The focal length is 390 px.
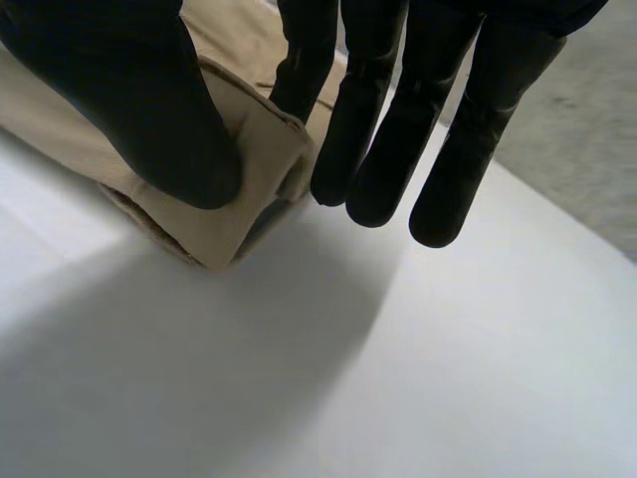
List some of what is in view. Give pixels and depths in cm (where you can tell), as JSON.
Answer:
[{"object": "smooth white table", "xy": [448, 378], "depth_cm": 17.0}, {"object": "shorts", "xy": [219, 231]}]

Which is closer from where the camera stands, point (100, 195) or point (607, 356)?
point (100, 195)

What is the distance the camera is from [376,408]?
14.0 cm

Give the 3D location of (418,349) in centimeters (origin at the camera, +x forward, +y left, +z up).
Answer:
(17.4, -4.6, -5.0)

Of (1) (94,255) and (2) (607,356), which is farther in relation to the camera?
(2) (607,356)

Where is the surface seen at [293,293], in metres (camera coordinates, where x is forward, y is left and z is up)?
(0.160, 0.009, -0.023)

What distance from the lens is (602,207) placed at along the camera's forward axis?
1.771 feet

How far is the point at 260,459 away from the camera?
10.7 centimetres

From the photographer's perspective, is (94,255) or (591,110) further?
(591,110)

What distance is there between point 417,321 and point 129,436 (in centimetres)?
13.2

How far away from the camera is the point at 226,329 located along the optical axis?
0.434ft

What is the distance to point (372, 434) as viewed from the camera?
0.430ft

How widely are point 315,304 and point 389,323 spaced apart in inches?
1.51

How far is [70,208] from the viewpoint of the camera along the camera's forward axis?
0.440 ft

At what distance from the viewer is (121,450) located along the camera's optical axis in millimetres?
93

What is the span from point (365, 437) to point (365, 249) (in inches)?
3.93

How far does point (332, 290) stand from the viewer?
0.570 feet

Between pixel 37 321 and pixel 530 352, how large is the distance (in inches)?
8.99
